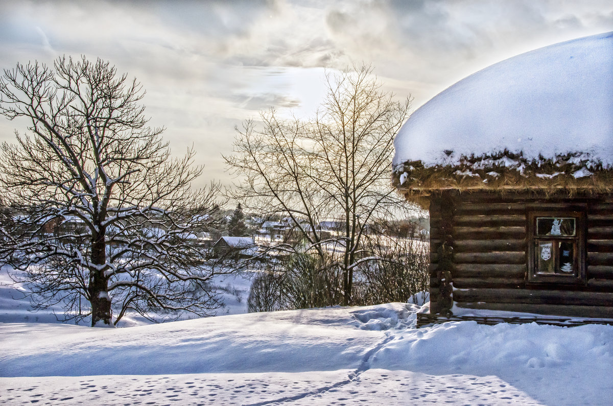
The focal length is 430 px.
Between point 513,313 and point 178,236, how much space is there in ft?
38.6

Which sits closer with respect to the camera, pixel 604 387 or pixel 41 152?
pixel 604 387

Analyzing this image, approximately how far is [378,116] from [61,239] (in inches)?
479

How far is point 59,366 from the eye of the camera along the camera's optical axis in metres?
5.69

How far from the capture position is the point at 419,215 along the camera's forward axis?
666 inches

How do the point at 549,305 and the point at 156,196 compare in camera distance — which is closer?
the point at 549,305

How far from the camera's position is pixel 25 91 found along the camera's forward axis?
46.3 feet

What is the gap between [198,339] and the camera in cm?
663

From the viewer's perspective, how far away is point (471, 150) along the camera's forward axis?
700 cm

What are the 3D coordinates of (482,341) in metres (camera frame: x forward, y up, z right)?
(6.22, -2.03, 2.58)

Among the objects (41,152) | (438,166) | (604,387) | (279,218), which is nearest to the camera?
(604,387)

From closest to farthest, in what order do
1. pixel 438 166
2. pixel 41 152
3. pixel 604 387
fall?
1. pixel 604 387
2. pixel 438 166
3. pixel 41 152

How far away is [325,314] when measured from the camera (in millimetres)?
9156

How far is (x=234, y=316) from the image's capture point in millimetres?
9016

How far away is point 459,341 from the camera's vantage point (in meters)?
6.29

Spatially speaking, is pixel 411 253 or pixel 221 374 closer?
pixel 221 374

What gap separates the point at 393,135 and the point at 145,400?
14.7m

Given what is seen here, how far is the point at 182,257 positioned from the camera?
15312 millimetres

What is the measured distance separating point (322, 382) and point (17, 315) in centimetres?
2176

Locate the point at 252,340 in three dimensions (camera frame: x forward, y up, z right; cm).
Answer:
(647, -210, -83)

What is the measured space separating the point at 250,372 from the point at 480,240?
4767 millimetres

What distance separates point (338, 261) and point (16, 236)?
37.6ft

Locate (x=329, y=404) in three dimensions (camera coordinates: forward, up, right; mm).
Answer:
(4199, -1993, 230)
